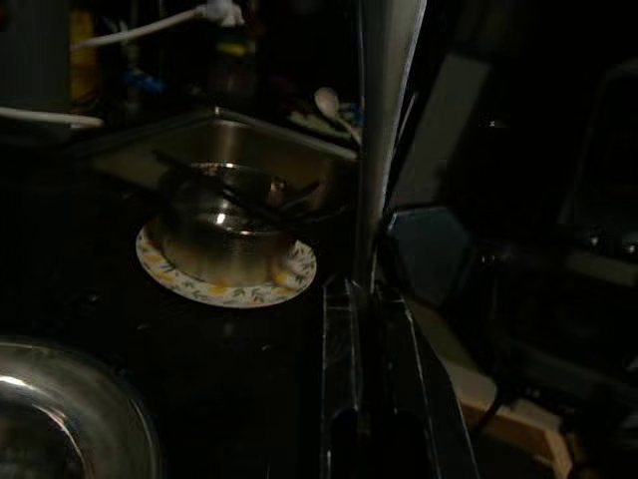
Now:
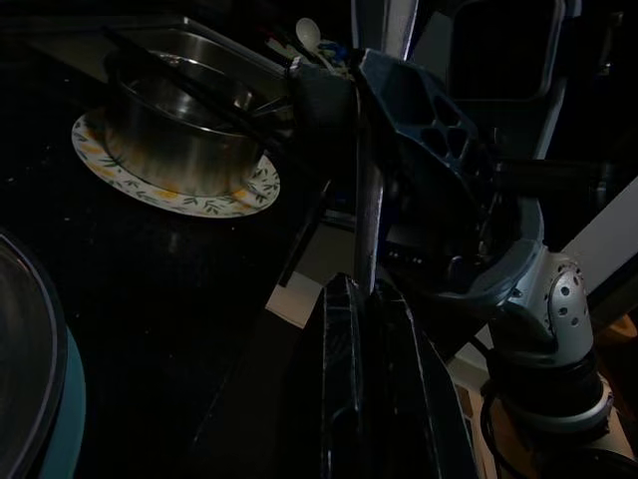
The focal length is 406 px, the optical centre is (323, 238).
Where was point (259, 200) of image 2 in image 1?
[299, 281]
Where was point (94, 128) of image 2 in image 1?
[152, 237]
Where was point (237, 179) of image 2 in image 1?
[277, 263]
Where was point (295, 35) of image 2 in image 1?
[315, 105]
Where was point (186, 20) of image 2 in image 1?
[217, 109]
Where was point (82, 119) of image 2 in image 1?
[142, 231]
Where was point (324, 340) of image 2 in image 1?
on the gripper
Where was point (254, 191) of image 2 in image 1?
[293, 272]
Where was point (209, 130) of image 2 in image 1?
[249, 233]
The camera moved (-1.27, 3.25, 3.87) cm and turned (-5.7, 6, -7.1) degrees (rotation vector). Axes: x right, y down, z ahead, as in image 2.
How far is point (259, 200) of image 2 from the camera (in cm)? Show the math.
Same point in image 1: (299, 281)
Lens distortion: small
Corrected for the turn = (299, 281) rotated by (5.7, -6, 7.1) degrees = (254, 235)
Parallax in y = 235 - 200 = 35 px
Pixels from centre = 235 - 238 = -3 px
Depth = (focal length * move down - pixels from centre * move ahead) / parallax = (406 * 3.25 - (-3) * 3.87) / 35 = (1319.5 - (-11.61)) / 35 = 1331.11 / 35 = 38.0 cm
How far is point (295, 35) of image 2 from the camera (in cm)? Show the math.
Same point in image 1: (315, 105)
Lens distortion: small
Corrected for the turn = (315, 105) rotated by (5.7, -6, 7.1) degrees = (291, 55)
Parallax in y = 55 - 35 = 20 px
Pixels from centre = 55 - 238 = -183 px
Depth = (focal length * move down - pixels from centre * move ahead) / parallax = (406 * 3.25 - (-183) * 3.87) / 20 = (1319.5 - (-708.21)) / 20 = 2027.71 / 20 = 101.4 cm
